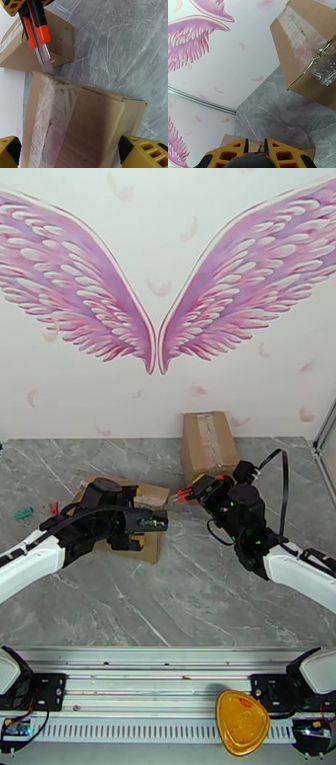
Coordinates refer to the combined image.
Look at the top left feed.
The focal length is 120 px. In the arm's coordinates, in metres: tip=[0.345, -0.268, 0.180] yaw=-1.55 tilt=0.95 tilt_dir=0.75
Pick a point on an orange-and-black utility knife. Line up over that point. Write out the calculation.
Orange-and-black utility knife: pixel (37, 30)
Where the gripper would land: (126, 120)
Offset right in the image ~ -0.027 m
Offset up in the image ~ 0.108 m
Image right, in the arm's axes = (cos(yaw), sin(yaw)) = (cos(-1.55), sin(-1.55)) = (0.021, -1.000)
Image up, in the arm's axes = (-sin(yaw), cos(yaw)) = (1.000, 0.021)
Move = offset right * image right + offset up * image up = -0.027 * (0.021, -1.000) + 0.108 * (1.000, 0.021) = (0.107, 0.029) m
New position = tip + move = (0.345, -0.268) + (0.107, 0.029) = (0.452, -0.239) m
Length of the move = sqrt(0.107**2 + 0.029**2) = 0.111 m
Lined up before the move (within 0.02 m)? 0.111 >= 0.02, so no
